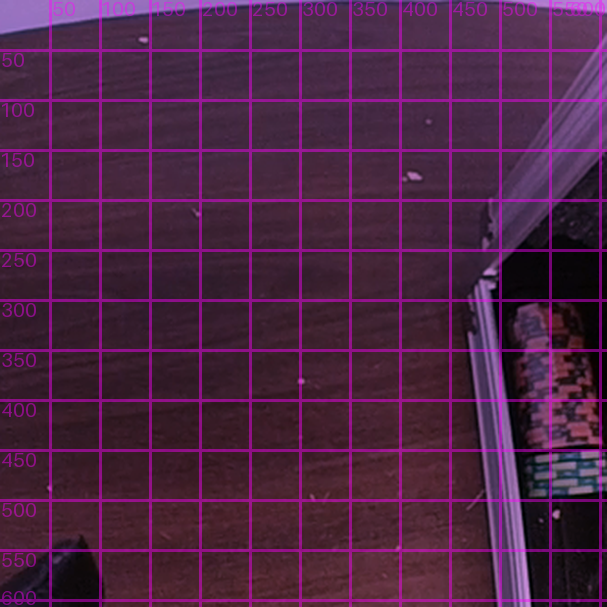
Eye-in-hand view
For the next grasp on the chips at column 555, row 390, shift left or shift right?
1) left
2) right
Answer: 2
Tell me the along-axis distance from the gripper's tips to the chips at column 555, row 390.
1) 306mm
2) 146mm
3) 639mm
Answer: 2
